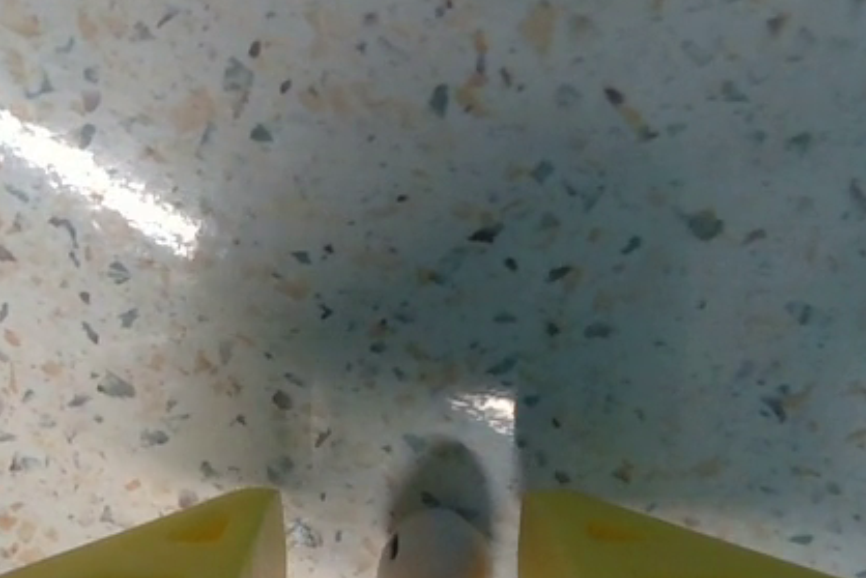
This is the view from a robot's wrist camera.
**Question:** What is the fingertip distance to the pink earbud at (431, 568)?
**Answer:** It measures 0.6 centimeters.

